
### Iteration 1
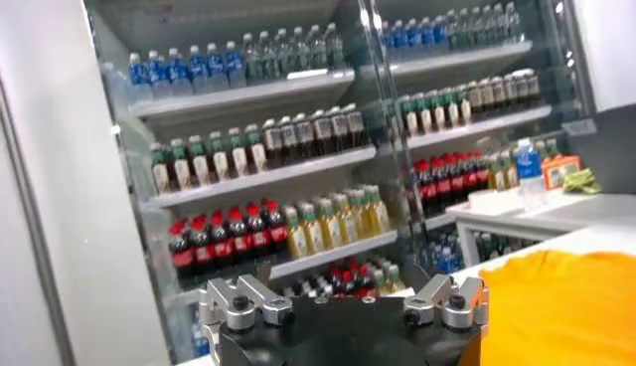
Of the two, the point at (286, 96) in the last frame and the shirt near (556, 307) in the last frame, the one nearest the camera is the shirt near (556, 307) in the last frame.

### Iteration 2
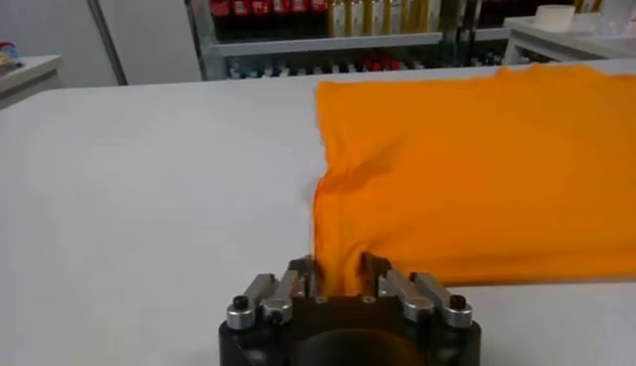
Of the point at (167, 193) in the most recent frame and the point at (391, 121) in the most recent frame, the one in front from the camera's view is the point at (167, 193) in the most recent frame.

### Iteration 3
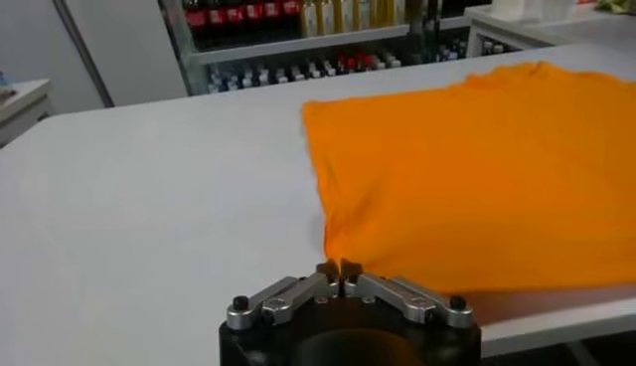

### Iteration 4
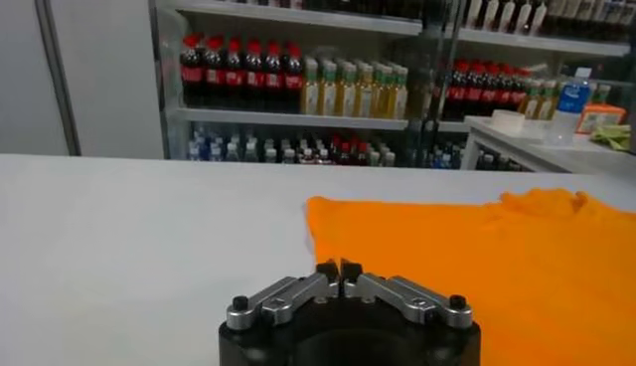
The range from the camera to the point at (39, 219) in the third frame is 0.40 m.

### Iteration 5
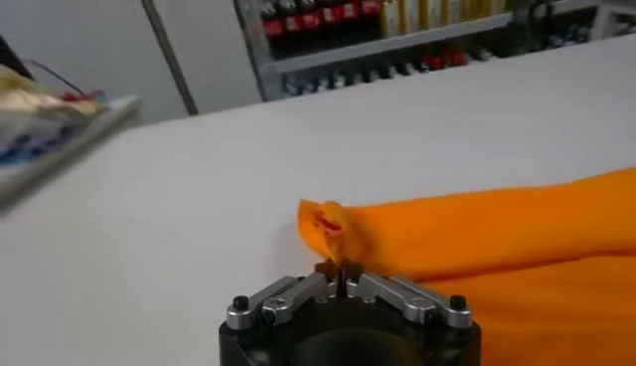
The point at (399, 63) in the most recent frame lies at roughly 1.39 m from the camera.

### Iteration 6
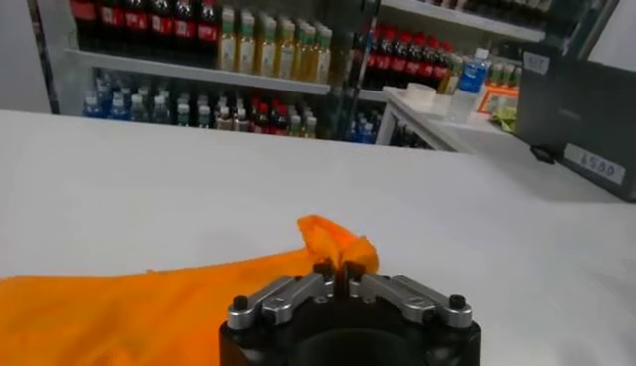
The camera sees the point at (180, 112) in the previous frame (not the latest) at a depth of 1.98 m.
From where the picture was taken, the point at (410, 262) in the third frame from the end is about 0.35 m away.
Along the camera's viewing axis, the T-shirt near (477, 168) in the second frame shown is 0.33 m out.
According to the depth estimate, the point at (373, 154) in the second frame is 0.36 m from the camera.
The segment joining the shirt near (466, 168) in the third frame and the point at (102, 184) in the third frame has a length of 0.48 m.
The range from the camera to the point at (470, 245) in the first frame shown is 1.22 m.
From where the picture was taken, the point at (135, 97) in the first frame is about 1.20 m away.
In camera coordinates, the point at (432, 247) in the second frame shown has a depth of 0.25 m.
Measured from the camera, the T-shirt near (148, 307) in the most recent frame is 0.25 m away.
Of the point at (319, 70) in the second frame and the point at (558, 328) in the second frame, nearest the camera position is the point at (558, 328) in the second frame.
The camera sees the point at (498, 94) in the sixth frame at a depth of 1.11 m.
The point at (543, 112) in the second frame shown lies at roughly 0.44 m from the camera.
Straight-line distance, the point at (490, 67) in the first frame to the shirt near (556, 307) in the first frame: 1.55 m.
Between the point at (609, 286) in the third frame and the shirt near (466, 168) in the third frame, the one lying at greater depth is the shirt near (466, 168) in the third frame.
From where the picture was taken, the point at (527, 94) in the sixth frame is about 0.87 m away.
